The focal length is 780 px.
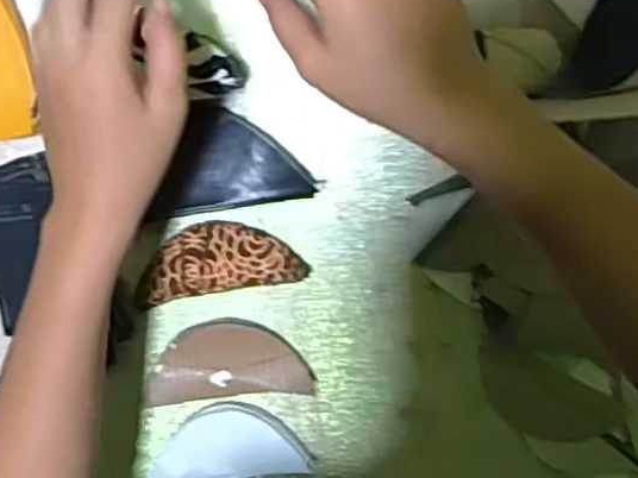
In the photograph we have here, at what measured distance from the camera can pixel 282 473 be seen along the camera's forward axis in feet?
1.778

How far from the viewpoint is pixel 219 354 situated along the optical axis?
0.542 m

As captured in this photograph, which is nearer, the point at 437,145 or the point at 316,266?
the point at 437,145

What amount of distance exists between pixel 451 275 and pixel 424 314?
1.30 inches

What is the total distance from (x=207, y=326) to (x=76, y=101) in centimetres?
23.8

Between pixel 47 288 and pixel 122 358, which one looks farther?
pixel 122 358

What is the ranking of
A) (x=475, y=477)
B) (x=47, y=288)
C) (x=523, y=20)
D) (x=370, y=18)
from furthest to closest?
(x=475, y=477) > (x=523, y=20) > (x=47, y=288) > (x=370, y=18)

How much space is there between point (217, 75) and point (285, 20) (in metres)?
0.099

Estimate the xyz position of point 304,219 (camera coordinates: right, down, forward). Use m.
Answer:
(-0.011, -0.014, 0.543)

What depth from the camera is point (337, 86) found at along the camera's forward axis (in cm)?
35.1

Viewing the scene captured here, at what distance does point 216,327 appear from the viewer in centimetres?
54.4

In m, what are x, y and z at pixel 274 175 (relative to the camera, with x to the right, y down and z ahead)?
(-0.029, -0.041, 0.505)

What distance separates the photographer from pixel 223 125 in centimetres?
51.2

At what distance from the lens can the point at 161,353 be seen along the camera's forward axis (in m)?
0.539

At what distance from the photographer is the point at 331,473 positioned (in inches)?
21.58

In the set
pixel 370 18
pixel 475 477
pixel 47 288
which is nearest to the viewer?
pixel 370 18

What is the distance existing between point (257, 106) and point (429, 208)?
13.4 centimetres

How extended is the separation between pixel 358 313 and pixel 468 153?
0.723 feet

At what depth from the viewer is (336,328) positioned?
549 millimetres

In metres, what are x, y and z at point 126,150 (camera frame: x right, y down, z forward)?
(-0.089, -0.041, 0.355)

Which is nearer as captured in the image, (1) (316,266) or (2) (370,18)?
(2) (370,18)

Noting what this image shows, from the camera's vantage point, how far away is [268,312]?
0.546 metres
